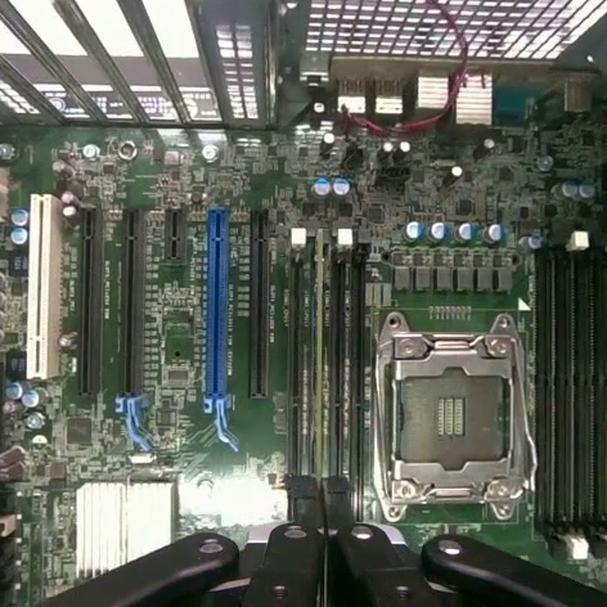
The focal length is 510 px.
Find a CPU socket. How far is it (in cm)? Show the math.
Location: (453, 440)
Edge pixels: (451, 333), (455, 502)
Size in pixels = sqrt((455 - 451)^2 + (502 - 333)^2) = 169 px
Physical size ≈ 8.3 cm
Depth = focal length * physical size / size in pixels = 510 * 8.3 / 169 = 25.0 cm
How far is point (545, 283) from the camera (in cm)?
25.3
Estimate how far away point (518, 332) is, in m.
0.255
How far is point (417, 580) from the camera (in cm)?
8.1
